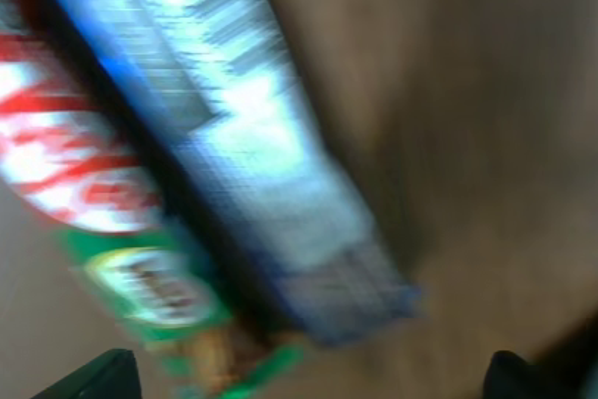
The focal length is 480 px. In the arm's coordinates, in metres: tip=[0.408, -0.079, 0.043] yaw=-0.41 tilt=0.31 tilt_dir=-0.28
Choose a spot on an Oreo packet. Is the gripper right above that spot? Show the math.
Oreo packet: pixel (164, 9)
Going straight down, the gripper lands at: (265, 288)
Gap right in the picture ~ -0.018 m
Gap up in the picture ~ 0.066 m
Picture right, in the arm's axes = (cos(yaw), sin(yaw)) = (cos(-0.41), sin(-0.41)) = (0.917, -0.399)
Picture up, in the arm's axes = (-sin(yaw), cos(yaw)) = (0.399, 0.917)
Move = gap right * picture right + gap up * picture up = -0.018 * (0.917, -0.399) + 0.066 * (0.399, 0.917) = (0.010, 0.068) m
Target = tip + move = (0.408, -0.079) + (0.010, 0.068) = (0.418, -0.011) m
Length of the move = sqrt(0.010**2 + 0.068**2) = 0.069 m
Lined up (within 0.02 m)? 0.069 >= 0.02, so no
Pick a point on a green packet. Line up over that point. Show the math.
Green packet: pixel (153, 287)
Going straight down, the gripper lands at: (265, 288)
Gap right in the picture ~ -0.027 m
Gap up in the picture ~ 0.007 m
Picture right, in the arm's axes = (cos(yaw), sin(yaw)) = (cos(-0.41), sin(-0.41)) = (0.917, -0.399)
Picture up, in the arm's axes = (-sin(yaw), cos(yaw)) = (0.399, 0.917)
Move = gap right * picture right + gap up * picture up = -0.027 * (0.917, -0.399) + 0.007 * (0.399, 0.917) = (-0.022, 0.017) m
Target = tip + move = (0.408, -0.079) + (-0.022, 0.017) = (0.386, -0.062) m
Length of the move = sqrt((-0.022)**2 + 0.017**2) = 0.028 m
Lined up before the move (within 0.02 m)? 0.028 >= 0.02, so no
